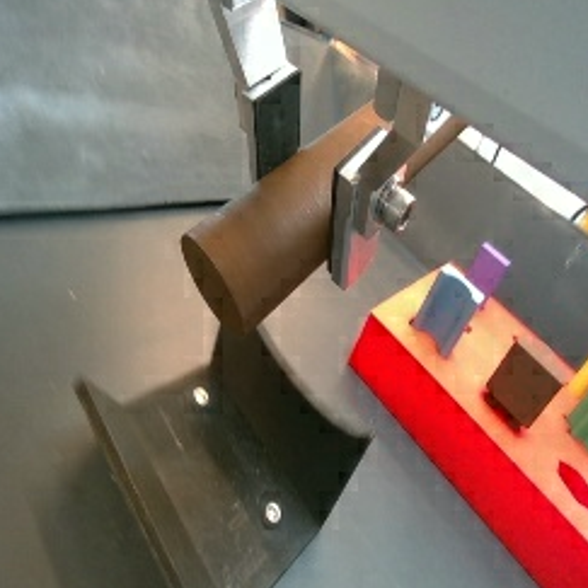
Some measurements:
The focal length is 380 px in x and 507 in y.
how far away is the point at (156, 286) from the point at (6, 369)
(in m)
Just about 0.121 m.
distance camera the point at (6, 369)
(in m)
Maybe 0.228 m.
For this image, determine the depth of the point at (163, 240). (in m)
About 0.372 m from the camera.
How far from the camera would you say the point at (431, 490) is, in m?
Approximately 0.306 m.
Looking at this photo, what's the depth of the point at (385, 407), in m?
Roughly 0.348 m from the viewpoint.
Let me know the depth of the point at (83, 54). (in m)
Looks like 0.356 m.
What depth does the camera see the point at (552, 407) at, in m?
Roughly 0.365 m.
At what distance from the camera does the point at (156, 286) appear, in m?
Its depth is about 0.327 m.
